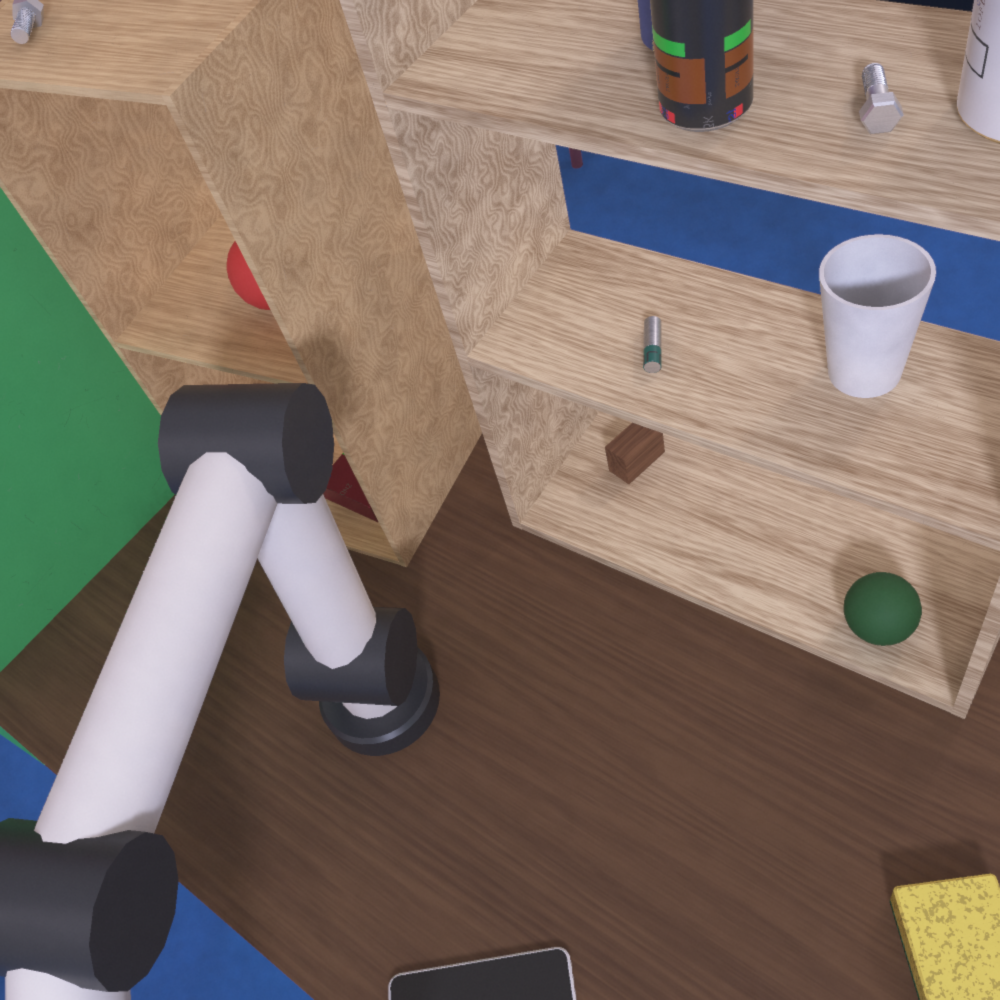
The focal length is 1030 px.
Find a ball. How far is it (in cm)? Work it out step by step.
Location: (882, 608)
Edges: (882, 572), (882, 645)
Size in pixels = 645 - 572 = 73 px
Physical size: about 6.2 cm
Distance = focal length * physical size / size in pixels = 1030 * 6.2 / 73 = 87.5 cm
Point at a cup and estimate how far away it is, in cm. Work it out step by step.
Location: (866, 331)
Edges: (838, 389), (889, 235)
Size in pixels = sqrt((889 - 838)^2 + (389 - 235)^2) = 162 px
Physical size: about 11.3 cm
Distance = focal length * physical size / size in pixels = 1030 * 11.3 / 162 = 71.8 cm
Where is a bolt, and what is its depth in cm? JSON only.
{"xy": [879, 102], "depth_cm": 53.5}
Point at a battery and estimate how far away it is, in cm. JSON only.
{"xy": [652, 344], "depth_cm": 81.3}
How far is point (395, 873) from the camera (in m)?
0.883
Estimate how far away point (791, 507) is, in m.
1.008
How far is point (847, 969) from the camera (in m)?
0.772
